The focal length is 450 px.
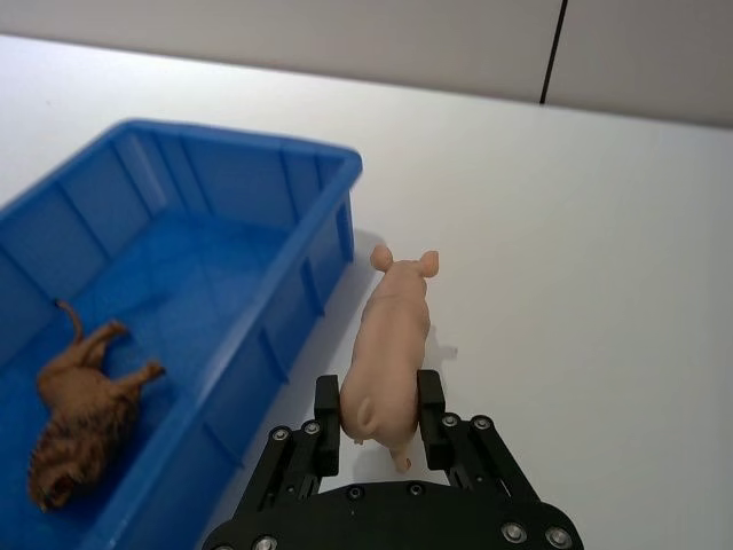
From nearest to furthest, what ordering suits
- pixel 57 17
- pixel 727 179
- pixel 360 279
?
pixel 360 279 < pixel 727 179 < pixel 57 17

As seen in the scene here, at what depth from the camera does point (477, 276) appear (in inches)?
11.38

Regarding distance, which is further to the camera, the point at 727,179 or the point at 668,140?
the point at 668,140

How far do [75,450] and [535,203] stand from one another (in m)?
0.314

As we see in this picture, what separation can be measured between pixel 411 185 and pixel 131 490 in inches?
11.07

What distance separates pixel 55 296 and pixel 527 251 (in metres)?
0.303

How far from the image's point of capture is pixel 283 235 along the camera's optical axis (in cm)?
32.1

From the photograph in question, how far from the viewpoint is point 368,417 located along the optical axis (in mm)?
159

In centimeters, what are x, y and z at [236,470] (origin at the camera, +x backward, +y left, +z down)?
(-21.0, 6.0, 9.1)

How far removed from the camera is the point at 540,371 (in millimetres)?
240

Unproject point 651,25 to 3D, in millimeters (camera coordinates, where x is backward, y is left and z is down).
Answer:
(-355, -228, -199)

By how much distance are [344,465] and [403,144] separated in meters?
0.279

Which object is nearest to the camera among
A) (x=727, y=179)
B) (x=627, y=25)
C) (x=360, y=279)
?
(x=360, y=279)

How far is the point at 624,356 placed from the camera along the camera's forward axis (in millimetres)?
242

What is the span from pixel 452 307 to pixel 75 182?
24.5 centimetres

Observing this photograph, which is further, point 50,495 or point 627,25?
point 627,25

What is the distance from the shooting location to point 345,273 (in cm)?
29.5

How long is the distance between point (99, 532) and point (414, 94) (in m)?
0.431

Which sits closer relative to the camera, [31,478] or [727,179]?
[31,478]

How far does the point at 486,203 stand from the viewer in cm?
33.7

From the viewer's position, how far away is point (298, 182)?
0.288m

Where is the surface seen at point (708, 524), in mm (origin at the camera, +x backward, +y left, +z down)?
(-187, -143, 103)

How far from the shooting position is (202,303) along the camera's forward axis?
0.285 meters
